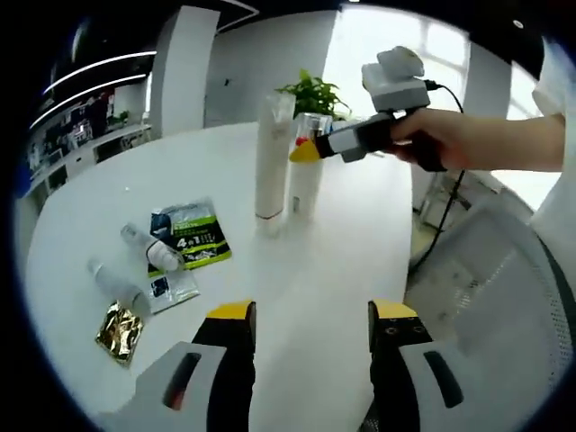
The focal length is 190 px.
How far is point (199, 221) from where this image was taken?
0.858 feet

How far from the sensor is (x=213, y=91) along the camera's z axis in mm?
2423

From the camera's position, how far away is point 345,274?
23.1cm

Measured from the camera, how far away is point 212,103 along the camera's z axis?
2563 mm

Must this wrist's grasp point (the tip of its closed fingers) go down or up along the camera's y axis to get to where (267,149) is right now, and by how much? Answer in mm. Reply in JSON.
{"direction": "up", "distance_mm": 128}

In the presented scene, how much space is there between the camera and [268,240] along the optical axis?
0.261 m

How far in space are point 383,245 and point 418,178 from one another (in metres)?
2.079

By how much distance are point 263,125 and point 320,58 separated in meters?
2.605

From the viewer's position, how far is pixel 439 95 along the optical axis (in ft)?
4.690

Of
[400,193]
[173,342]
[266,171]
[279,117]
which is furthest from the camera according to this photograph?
[400,193]

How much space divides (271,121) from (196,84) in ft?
9.557

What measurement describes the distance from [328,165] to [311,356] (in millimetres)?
542

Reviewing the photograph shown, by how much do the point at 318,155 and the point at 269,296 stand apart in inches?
6.61

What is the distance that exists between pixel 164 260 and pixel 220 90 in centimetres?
341.9

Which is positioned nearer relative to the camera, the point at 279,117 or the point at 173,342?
the point at 173,342

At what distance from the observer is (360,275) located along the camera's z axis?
23.2cm

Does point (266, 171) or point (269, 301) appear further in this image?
point (266, 171)

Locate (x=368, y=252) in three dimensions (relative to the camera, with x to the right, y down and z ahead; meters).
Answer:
(0.092, 0.046, 0.272)

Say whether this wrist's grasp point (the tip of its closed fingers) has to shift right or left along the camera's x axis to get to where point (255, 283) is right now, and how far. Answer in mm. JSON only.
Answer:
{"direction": "left", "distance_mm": 55}

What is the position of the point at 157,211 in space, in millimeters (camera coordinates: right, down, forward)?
(-264, -18, 261)

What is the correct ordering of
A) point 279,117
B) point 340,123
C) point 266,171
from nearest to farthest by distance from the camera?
point 279,117
point 266,171
point 340,123

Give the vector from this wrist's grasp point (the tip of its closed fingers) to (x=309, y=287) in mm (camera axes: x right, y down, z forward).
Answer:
(5, 24, 83)

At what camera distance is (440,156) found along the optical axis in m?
0.152

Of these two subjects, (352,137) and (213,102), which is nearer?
(352,137)

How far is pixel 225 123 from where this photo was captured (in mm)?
2750

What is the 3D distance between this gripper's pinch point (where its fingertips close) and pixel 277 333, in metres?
0.069

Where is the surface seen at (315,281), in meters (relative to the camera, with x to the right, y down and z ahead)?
(0.010, 0.070, 0.217)
